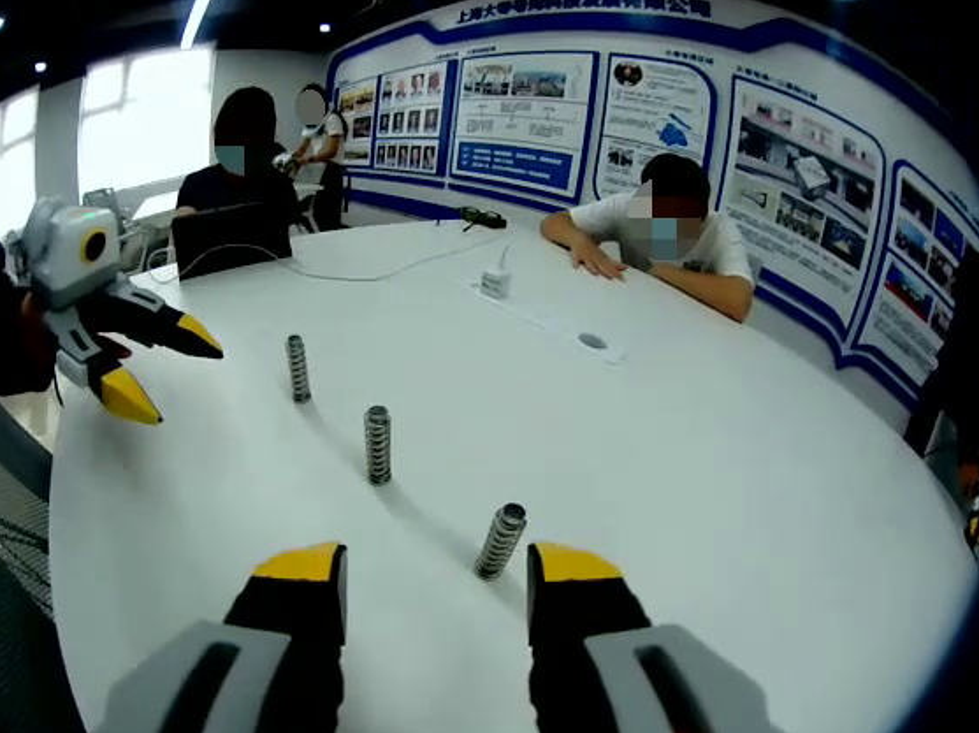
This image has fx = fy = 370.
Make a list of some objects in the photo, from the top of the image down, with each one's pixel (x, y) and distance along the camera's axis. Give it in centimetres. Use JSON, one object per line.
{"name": "black eyeglasses", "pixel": [473, 217], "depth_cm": 104.6}
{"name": "black laptop", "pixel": [208, 241], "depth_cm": 53.3}
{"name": "white power adapter", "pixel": [496, 282], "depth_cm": 51.6}
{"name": "metal spring", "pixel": [296, 352], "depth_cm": 27.2}
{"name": "metal spring", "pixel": [377, 417], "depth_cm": 20.6}
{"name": "metal spring", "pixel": [508, 524], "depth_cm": 15.4}

